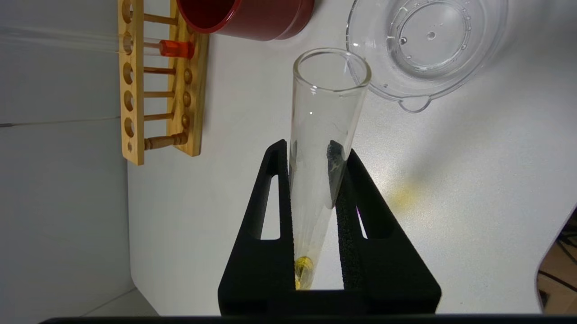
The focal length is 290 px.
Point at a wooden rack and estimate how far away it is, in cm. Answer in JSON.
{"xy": [185, 71], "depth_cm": 36.1}
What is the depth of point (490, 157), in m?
0.19
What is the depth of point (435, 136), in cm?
21.0
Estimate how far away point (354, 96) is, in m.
0.09
